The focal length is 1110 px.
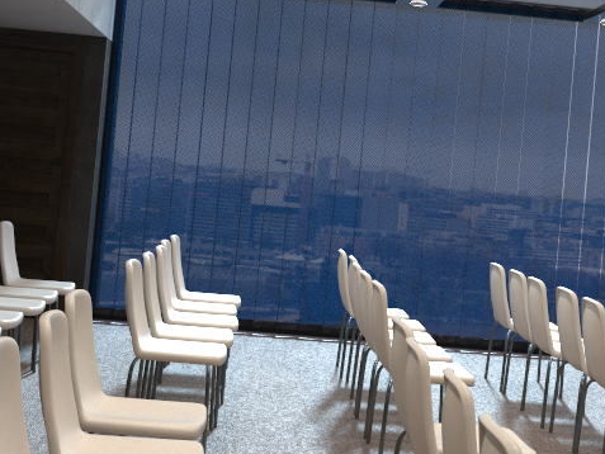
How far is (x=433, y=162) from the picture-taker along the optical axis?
389 inches

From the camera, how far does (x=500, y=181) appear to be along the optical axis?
9912mm

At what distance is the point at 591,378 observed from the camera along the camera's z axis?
611 cm

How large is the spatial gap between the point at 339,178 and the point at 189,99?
150 cm

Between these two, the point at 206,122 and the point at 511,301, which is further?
the point at 206,122

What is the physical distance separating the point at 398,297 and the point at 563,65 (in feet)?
8.42

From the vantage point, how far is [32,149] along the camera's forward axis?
9577 millimetres

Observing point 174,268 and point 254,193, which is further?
point 254,193

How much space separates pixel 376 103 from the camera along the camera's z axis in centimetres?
986

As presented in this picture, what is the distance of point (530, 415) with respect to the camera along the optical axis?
7.25m

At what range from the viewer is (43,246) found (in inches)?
379

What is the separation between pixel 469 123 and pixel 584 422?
3526 millimetres

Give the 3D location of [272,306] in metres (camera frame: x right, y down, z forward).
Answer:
(-0.27, 0.69, 9.93)

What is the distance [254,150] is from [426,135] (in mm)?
1548

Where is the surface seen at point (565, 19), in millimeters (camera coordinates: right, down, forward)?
(2373, -1875, 9884)

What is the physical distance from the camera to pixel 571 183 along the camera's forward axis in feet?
32.6

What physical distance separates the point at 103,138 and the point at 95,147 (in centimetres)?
34

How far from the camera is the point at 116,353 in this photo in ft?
27.1

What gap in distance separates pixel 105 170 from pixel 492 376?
377 cm

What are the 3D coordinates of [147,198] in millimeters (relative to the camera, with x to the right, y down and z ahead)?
(-1355, -258, 9801)

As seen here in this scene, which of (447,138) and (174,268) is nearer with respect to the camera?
(174,268)
